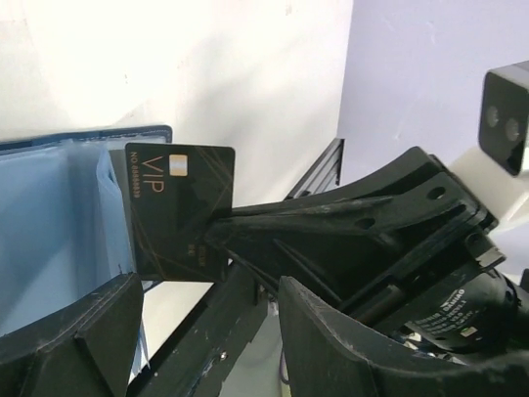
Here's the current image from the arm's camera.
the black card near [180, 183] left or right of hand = left
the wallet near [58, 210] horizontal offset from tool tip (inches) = 2.5 left
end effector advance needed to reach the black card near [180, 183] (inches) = 2.4
